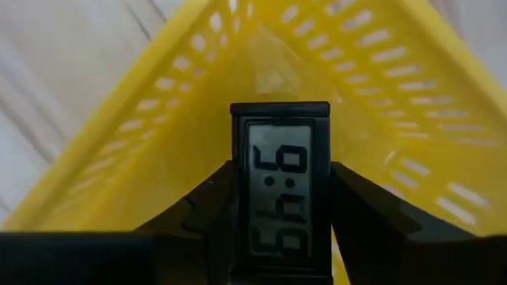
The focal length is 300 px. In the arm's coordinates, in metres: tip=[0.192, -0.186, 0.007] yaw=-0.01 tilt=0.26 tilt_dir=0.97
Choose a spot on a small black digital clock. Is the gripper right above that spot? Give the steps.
Small black digital clock: pixel (281, 189)
Going straight down, the gripper lands at: (283, 175)
Error right in the picture ≈ -0.005 m
Error up in the picture ≈ 0.000 m
Picture right, in the arm's axes = (cos(yaw), sin(yaw)) = (cos(-0.01), sin(-0.01)) = (1.000, -0.010)
Picture up, in the arm's axes = (-sin(yaw), cos(yaw)) = (0.010, 1.000)
Move = error right × picture right + error up × picture up = -0.005 × (1.000, -0.010) + 0.000 × (0.010, 1.000) = (-0.005, 0.000) m
Goal = tip + move = (0.192, -0.186) + (-0.005, 0.000) = (0.187, -0.186) m
Distance to move = √((-0.005)² + 0.000²) = 0.005 m
Lined up (within 0.02 m)? 0.005 < 0.02, so yes
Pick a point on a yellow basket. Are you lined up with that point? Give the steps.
Yellow basket: pixel (400, 96)
Going straight down, the gripper lands at: (283, 175)
Error right in the picture ≈ 0.041 m
Error up in the picture ≈ 0.029 m
Picture right, in the arm's axes = (cos(yaw), sin(yaw)) = (cos(-0.01), sin(-0.01)) = (1.000, -0.010)
Picture up, in the arm's axes = (-sin(yaw), cos(yaw)) = (0.010, 1.000)
Move = error right × picture right + error up × picture up = 0.041 × (1.000, -0.010) + 0.029 × (0.010, 1.000) = (0.041, 0.029) m
Goal = tip + move = (0.192, -0.186) + (0.041, 0.029) = (0.233, -0.157) m
Distance to move = √(0.041² + 0.029²) = 0.050 m
Lined up (within 0.02 m)? 0.050 ≥ 0.02, so no
